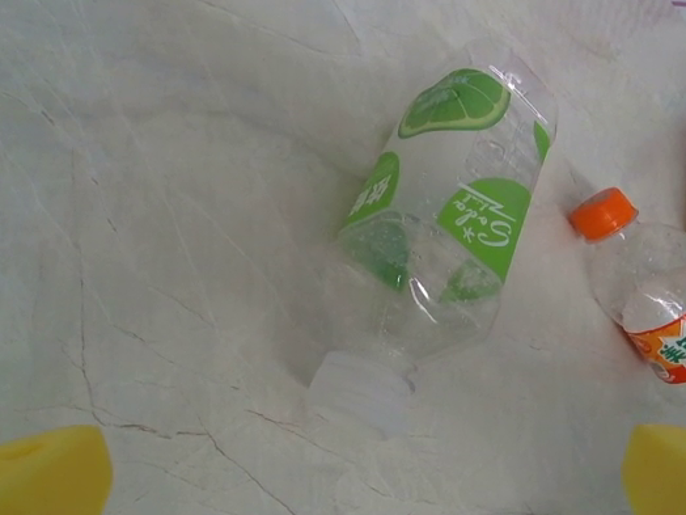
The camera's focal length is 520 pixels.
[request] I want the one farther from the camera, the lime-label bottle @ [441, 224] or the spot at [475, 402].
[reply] spot at [475, 402]
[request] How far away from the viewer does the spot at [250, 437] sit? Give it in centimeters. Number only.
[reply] 18.0
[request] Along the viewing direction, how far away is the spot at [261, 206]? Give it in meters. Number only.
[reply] 0.199
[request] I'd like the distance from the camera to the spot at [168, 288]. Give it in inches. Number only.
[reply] 6.9
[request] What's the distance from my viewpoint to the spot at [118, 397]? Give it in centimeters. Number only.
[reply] 16.1
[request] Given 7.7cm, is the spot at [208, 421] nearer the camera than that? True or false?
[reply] false
